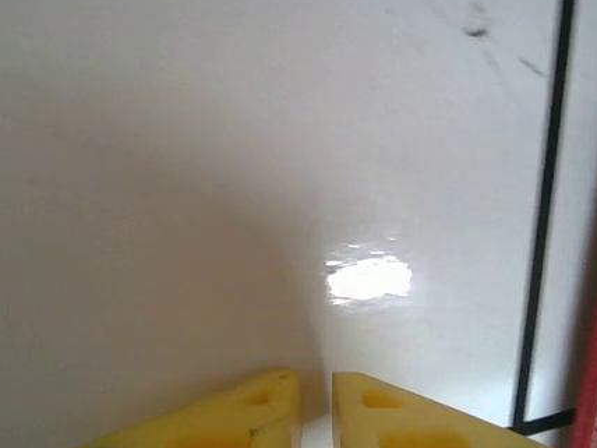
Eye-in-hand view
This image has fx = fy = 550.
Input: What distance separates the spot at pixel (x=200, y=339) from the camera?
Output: About 8.7 cm.
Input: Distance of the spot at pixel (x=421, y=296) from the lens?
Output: About 9.8 cm.
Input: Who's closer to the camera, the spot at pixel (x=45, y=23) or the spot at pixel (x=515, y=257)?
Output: The spot at pixel (x=45, y=23).
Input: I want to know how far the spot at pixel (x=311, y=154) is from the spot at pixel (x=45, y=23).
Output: About 4.0 cm.
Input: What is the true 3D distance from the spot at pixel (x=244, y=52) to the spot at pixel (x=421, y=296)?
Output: About 5.2 cm.
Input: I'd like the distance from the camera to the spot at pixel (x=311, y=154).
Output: About 8.4 cm.
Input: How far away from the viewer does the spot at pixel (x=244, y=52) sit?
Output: About 7.6 cm.
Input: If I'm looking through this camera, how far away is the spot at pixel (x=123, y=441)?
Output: About 6.9 cm.
